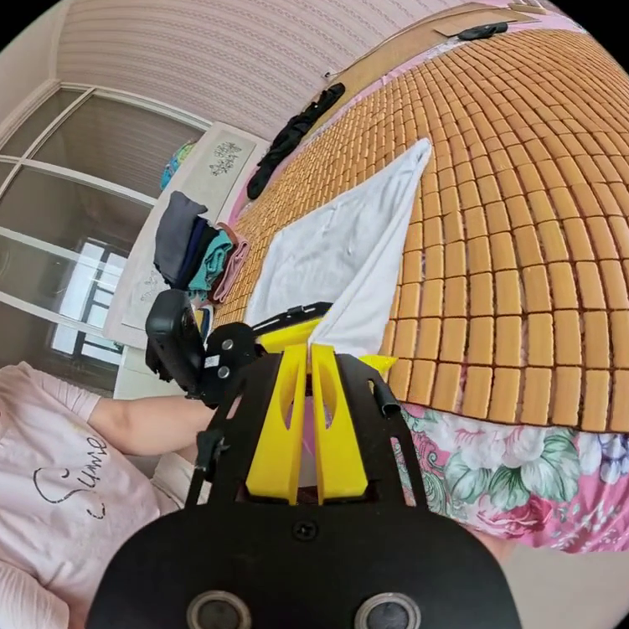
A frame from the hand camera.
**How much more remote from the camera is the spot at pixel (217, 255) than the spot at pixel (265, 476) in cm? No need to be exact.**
approximately 66 cm

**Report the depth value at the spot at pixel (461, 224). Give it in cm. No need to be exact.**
approximately 20 cm

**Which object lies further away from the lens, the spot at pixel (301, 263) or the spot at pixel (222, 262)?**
the spot at pixel (222, 262)

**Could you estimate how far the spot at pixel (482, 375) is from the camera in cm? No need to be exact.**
approximately 14 cm

